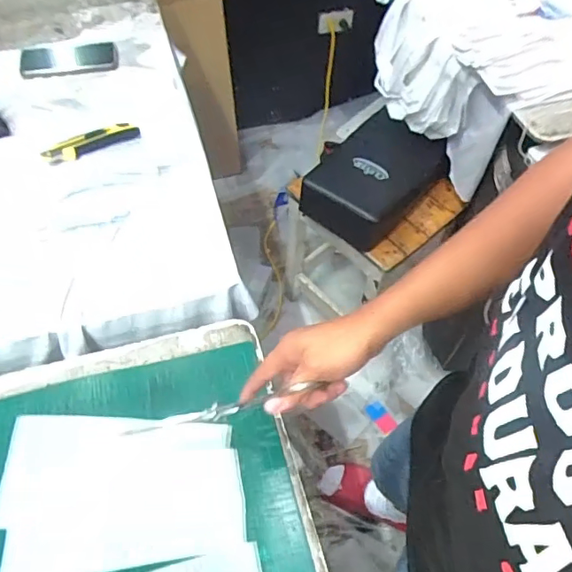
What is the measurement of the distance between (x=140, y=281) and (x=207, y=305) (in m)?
0.093

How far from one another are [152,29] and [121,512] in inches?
34.46

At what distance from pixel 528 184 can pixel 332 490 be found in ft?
3.284

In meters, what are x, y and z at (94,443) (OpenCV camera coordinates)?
(-0.206, 0.168, 0.558)

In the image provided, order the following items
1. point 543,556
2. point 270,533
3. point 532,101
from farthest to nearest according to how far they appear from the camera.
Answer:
point 532,101 > point 270,533 > point 543,556

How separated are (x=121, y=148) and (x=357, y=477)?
36.28 inches

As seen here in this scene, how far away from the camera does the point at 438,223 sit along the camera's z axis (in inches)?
45.74

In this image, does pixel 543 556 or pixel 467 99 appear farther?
pixel 467 99

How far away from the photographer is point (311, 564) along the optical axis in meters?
0.499

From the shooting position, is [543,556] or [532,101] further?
[532,101]

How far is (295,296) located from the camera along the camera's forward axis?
1.573 metres

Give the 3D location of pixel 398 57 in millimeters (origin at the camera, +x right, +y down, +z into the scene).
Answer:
(233, -474, 1082)

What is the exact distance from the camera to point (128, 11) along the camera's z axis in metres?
1.038

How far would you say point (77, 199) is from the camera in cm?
71.2

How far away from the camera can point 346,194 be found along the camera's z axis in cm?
109.2

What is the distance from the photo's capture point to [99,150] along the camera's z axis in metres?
0.767

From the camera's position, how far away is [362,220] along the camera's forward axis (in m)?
1.093

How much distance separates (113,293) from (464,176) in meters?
0.773

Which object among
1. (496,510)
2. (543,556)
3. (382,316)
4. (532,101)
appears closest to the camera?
(543,556)

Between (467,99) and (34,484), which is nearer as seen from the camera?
(34,484)

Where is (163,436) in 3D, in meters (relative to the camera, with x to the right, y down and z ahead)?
(-0.131, 0.160, 0.556)

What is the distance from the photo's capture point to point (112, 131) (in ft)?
2.623

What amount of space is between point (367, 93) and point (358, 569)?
1640mm
